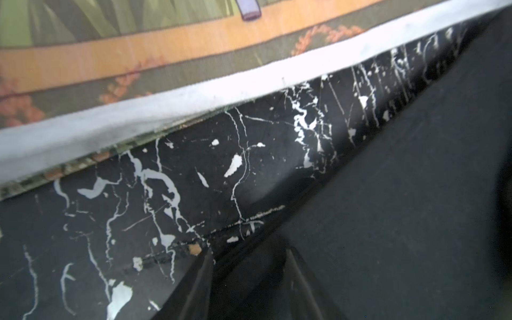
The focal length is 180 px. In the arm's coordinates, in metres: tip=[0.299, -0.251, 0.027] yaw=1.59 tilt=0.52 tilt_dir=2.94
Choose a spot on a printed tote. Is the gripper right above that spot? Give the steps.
Printed tote: at (138, 55)
Going straight down, the gripper lands at: (248, 246)
Gap right in the picture: about -0.055 m
Gap up in the picture: about 0.096 m
Picture right, in the arm's axes = (cos(yaw), sin(yaw)) = (cos(1.59), sin(1.59)) = (-0.019, 1.000)
Picture up, in the arm's axes = (-sin(yaw), cos(yaw)) = (-1.000, -0.019)
Move = gap right * picture right + gap up * picture up = -0.055 * (-0.019, 1.000) + 0.096 * (-1.000, -0.019) = (-0.095, -0.057) m
Goal = tip + move = (0.299, -0.251) + (-0.095, -0.057) = (0.204, -0.308) m
Length of the move = sqrt((-0.095)^2 + (-0.057)^2) = 0.111 m
Lined up (within 0.02 m)? 0.111 >= 0.02, so no
